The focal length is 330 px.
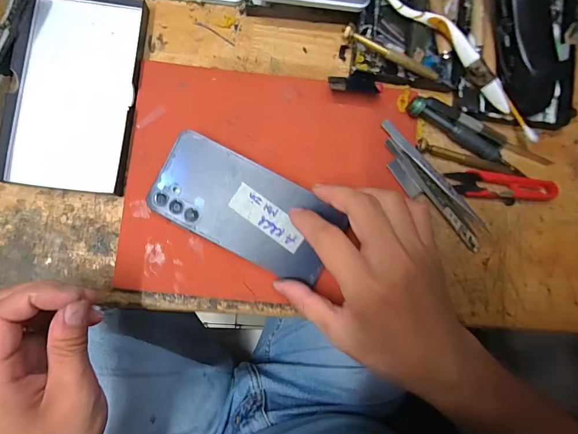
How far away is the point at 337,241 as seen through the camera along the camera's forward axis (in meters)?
0.222

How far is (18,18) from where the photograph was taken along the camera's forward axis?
0.264m

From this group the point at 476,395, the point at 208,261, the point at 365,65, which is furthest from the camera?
the point at 365,65

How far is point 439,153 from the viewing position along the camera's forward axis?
318 mm

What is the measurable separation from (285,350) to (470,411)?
255mm

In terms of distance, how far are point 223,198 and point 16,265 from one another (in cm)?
18.7

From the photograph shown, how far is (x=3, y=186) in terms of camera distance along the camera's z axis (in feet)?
0.885

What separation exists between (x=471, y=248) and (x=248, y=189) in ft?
0.687

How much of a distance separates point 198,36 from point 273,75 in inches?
3.12

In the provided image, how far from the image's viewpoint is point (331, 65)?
317 millimetres

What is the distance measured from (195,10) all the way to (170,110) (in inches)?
3.92

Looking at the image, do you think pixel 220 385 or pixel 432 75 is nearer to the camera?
pixel 432 75

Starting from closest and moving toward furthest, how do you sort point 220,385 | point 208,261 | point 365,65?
point 208,261 < point 365,65 < point 220,385

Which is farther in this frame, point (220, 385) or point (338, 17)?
point (220, 385)

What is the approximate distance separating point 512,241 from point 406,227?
0.488 ft

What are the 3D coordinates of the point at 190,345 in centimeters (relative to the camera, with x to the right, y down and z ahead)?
(-13.4, 17.3, 44.0)

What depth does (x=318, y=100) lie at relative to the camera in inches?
12.07

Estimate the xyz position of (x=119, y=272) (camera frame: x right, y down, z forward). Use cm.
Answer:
(-14.5, 4.8, 27.4)

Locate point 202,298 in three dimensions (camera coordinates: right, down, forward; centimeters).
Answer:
(-7.7, 7.1, 28.7)

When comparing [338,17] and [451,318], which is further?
[338,17]

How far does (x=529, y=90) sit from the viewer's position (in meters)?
0.304

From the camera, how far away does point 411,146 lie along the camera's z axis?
0.313 m

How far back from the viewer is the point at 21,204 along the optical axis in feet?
0.895
